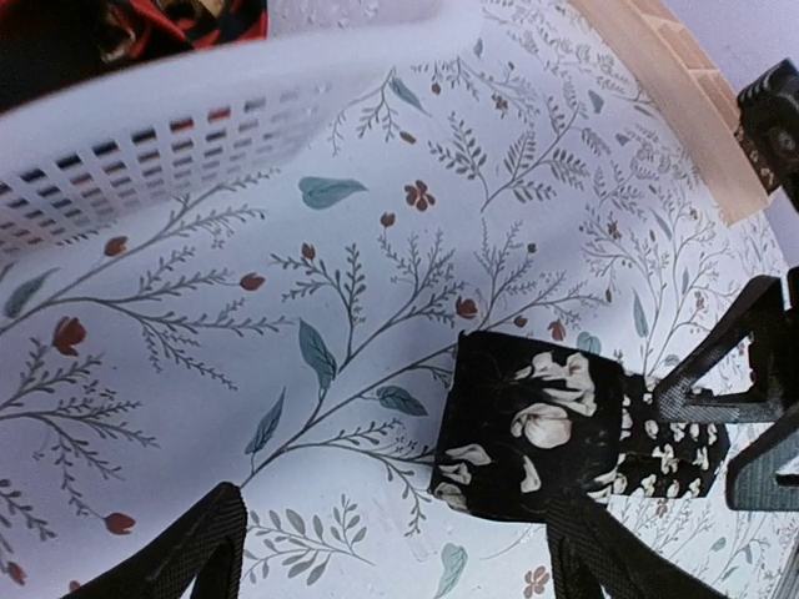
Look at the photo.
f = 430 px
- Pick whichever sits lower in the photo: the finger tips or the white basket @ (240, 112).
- the finger tips
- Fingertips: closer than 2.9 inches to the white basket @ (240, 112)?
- nope
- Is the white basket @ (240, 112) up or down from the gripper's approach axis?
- up
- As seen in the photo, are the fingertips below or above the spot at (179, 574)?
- above
